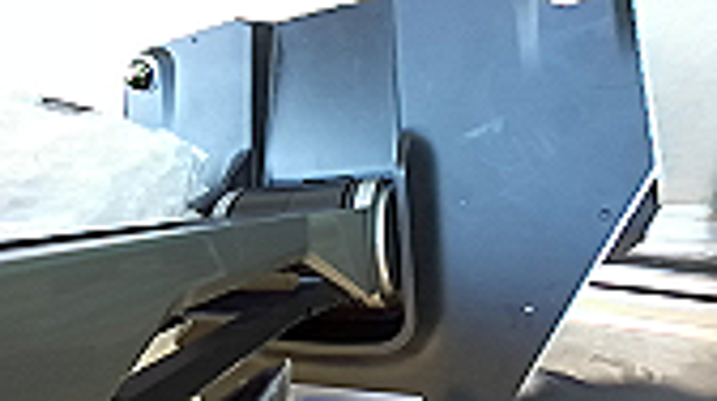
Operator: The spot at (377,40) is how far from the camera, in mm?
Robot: Maybe 439 millimetres.
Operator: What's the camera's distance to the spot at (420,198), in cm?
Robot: Its depth is about 38.8 centimetres.
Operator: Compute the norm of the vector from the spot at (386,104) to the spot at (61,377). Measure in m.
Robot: ~0.371 metres
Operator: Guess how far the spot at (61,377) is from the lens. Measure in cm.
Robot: Close to 11.1 centimetres.
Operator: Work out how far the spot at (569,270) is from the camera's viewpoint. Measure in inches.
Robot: 13.8 inches or so.
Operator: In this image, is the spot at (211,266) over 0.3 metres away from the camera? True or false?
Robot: False
